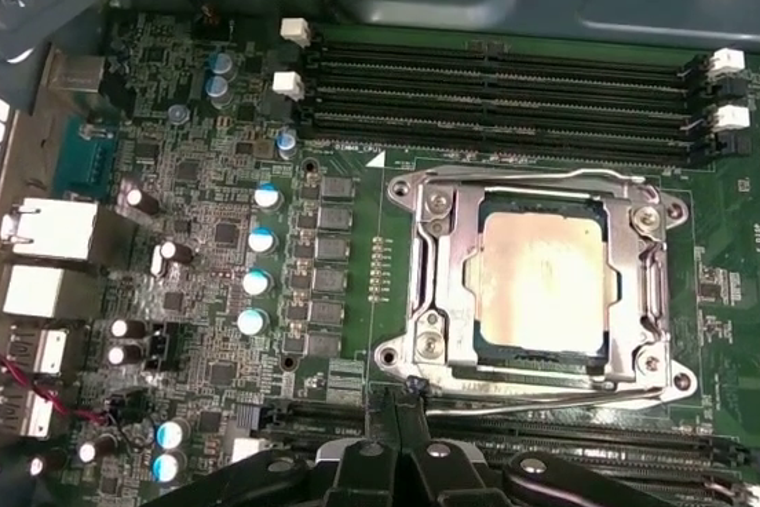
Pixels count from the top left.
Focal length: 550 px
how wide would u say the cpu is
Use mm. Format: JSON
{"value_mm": 45}
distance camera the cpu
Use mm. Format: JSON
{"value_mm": 175}
